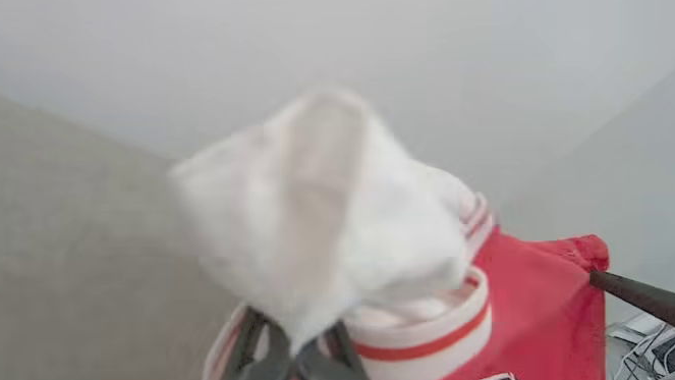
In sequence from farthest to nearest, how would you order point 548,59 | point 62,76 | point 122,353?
point 548,59 > point 62,76 > point 122,353

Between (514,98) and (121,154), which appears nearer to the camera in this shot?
(121,154)

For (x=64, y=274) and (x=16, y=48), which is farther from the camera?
(x=16, y=48)

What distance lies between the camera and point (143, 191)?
0.311 metres

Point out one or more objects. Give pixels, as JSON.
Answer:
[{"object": "bunched white sleeve", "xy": [322, 211]}]

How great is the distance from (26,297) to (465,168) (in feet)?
1.897

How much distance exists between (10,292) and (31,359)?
0.111ft

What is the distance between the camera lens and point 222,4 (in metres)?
0.429

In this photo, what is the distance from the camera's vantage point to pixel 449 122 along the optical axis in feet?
2.023

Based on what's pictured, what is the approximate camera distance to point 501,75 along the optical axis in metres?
0.591

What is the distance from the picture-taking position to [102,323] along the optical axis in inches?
8.94

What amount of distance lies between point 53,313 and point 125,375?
0.143 feet

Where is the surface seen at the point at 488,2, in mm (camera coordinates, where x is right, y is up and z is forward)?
(147, 184, 516)

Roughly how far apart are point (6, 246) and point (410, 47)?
414mm

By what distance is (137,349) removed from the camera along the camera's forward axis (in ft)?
0.750

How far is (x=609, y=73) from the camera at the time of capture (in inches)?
25.44

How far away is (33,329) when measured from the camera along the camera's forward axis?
0.204 meters

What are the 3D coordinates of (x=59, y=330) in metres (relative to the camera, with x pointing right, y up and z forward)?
(-0.124, -0.063, 0.211)
